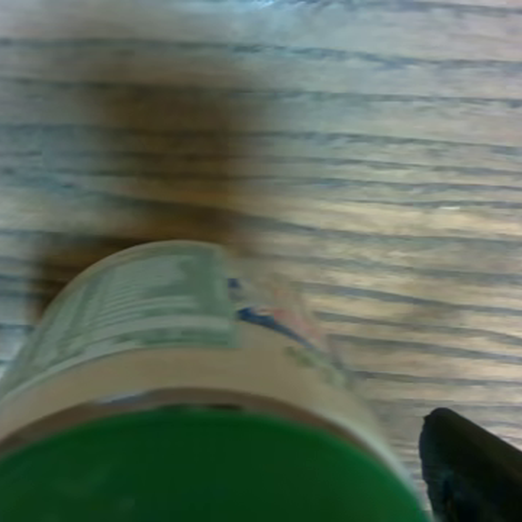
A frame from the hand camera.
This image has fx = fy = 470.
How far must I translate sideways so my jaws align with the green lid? left by 0.4 centimetres
